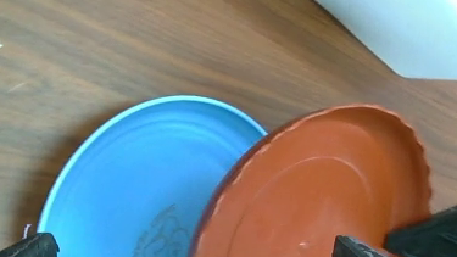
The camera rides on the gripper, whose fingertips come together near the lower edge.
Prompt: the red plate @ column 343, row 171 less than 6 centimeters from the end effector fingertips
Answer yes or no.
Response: no

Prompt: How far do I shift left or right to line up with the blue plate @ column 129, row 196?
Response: 1.9 inches left, more or less.

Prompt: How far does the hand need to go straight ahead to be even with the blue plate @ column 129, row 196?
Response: 4.2 inches in the pointing direction.

